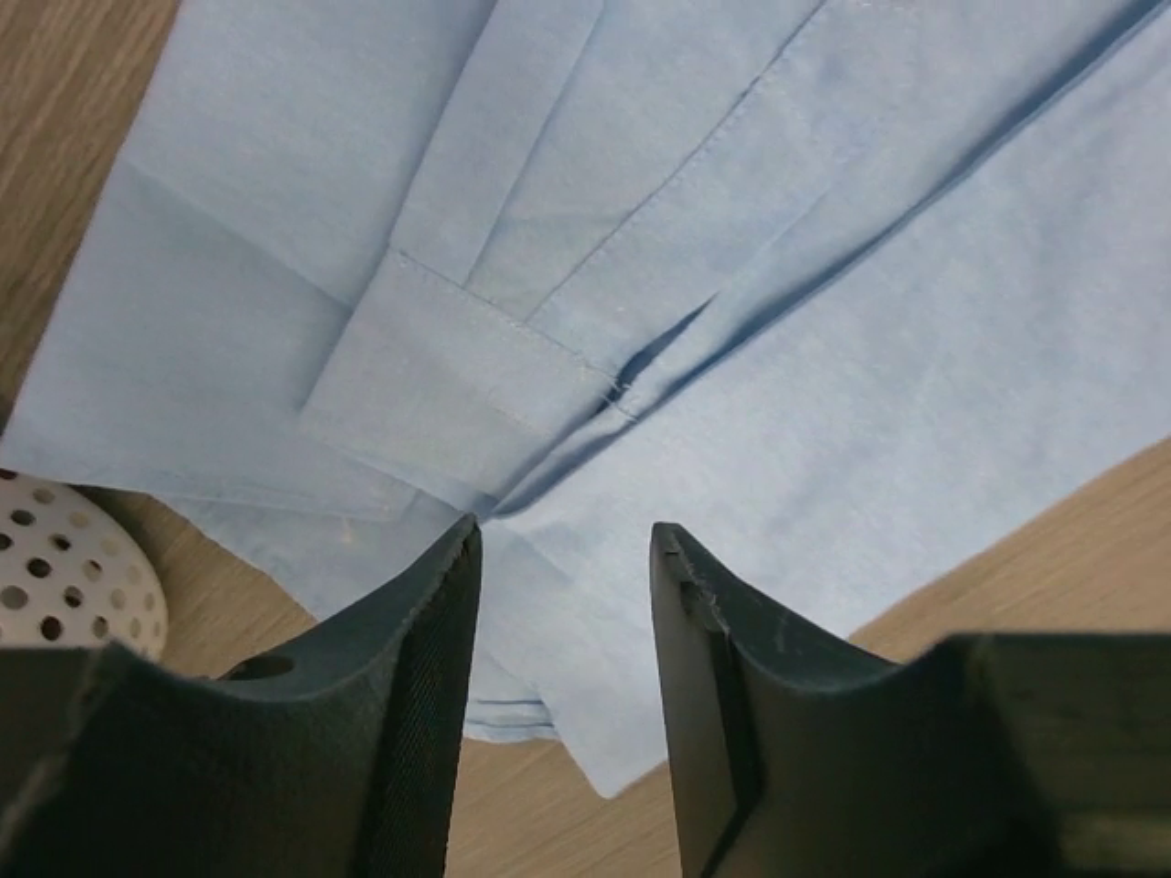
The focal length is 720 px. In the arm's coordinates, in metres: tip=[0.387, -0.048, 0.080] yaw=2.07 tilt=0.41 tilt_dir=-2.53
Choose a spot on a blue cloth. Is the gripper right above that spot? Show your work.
Blue cloth: at (794, 278)
Spot straight below the gripper: (584, 404)
Error right in the image ≈ 0.055 m
Error up in the image ≈ 0.038 m
Image right, in the arm's axes = (cos(yaw), sin(yaw)) = (cos(2.07), sin(2.07)) = (-0.479, 0.878)
Image up, in the arm's axes = (-sin(yaw), cos(yaw)) = (-0.878, -0.479)
Move = error right × image right + error up × image up = 0.055 × (-0.479, 0.878) + 0.038 × (-0.878, -0.479) = (-0.060, 0.030) m
Target = tip + move = (0.387, -0.048) + (-0.060, 0.030) = (0.327, -0.018) m
Distance to move = √((-0.060)² + 0.030²) = 0.067 m
Lined up (within 0.02 m)? 0.067 ≥ 0.02, so no
